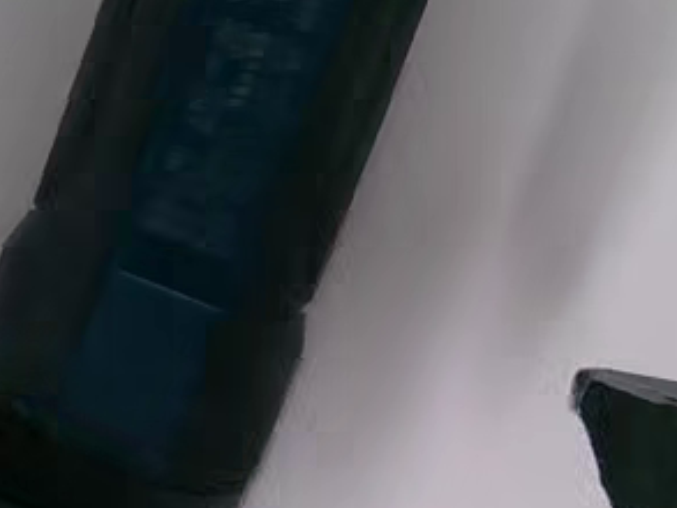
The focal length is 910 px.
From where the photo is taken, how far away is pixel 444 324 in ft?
0.41

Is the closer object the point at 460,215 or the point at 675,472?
the point at 675,472

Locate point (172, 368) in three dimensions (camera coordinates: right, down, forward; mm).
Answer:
(-18, 13, 98)

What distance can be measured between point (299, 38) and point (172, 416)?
0.04 meters

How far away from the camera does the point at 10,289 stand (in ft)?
0.32

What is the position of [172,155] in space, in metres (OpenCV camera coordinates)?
(-0.017, -0.010, 0.094)

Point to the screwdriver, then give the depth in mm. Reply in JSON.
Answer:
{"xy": [209, 176], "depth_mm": 95}

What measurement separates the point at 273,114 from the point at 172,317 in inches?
0.95

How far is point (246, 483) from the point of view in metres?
0.11

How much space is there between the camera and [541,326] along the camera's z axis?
0.13 m

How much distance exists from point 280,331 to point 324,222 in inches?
0.53

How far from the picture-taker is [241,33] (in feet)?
0.31

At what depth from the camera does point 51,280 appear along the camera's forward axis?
0.09 meters

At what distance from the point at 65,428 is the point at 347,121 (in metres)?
0.05

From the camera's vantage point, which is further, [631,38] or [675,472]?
[631,38]

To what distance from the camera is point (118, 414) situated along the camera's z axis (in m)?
0.10

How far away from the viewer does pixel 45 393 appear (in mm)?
95
